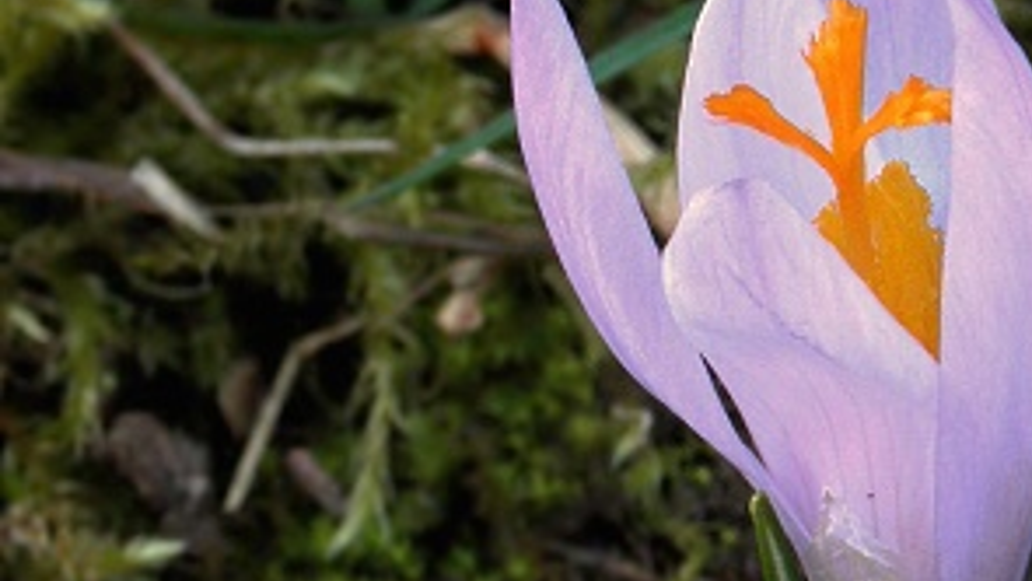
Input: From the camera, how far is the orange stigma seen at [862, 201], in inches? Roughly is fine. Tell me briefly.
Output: Estimated at 7 inches.
